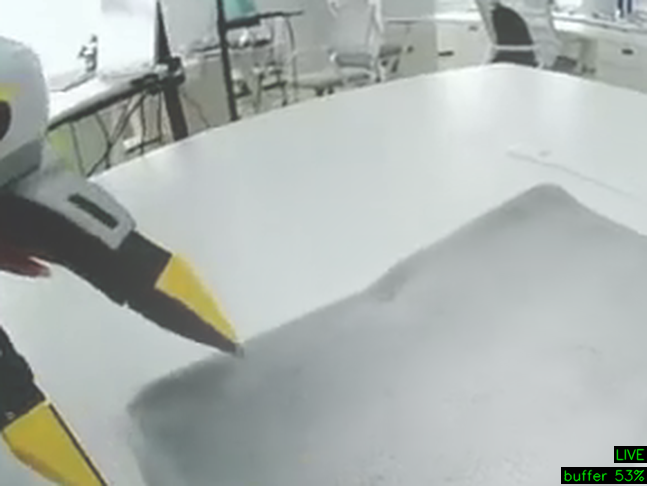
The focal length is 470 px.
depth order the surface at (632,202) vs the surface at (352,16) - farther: the surface at (352,16)
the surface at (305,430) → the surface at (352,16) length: 359.1 cm
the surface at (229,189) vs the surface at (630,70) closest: the surface at (229,189)
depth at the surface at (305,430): 20.2 cm
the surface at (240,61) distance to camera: 227.0 cm
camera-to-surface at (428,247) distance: 31.8 cm
